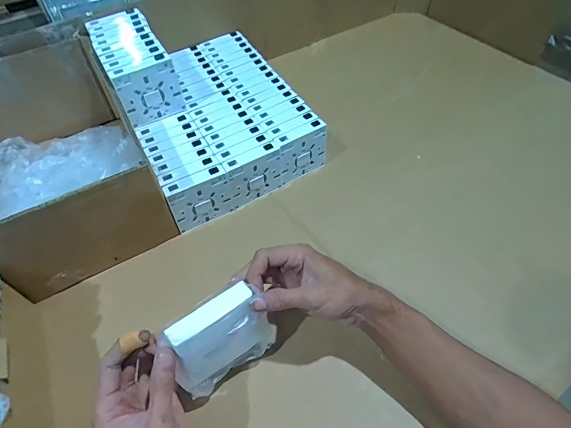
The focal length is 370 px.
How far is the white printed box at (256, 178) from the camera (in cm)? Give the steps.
Edge pixels: (212, 200), (289, 161)
True size ≈ 13.0 cm
Size in the image = √((289 - 212)² + (200 - 161)²) = 86 px
Depth = focal length × true size / size in the image = 370 × 13.0 / 86 = 55.9 cm
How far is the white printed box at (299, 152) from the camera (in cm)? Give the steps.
Edge pixels: (320, 119), (281, 185)
True size ≈ 12.2 cm
Size in the image = √((320 - 281)² + (185 - 119)²) = 77 px
Depth = focal length × true size / size in the image = 370 × 12.2 / 77 = 58.6 cm
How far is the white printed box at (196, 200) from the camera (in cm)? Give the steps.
Edge pixels: (168, 205), (227, 182)
True size ≈ 9.0 cm
Size in the image = √((227 - 168)² + (205 - 182)²) = 63 px
Depth = focal length × true size / size in the image = 370 × 9.0 / 63 = 52.9 cm
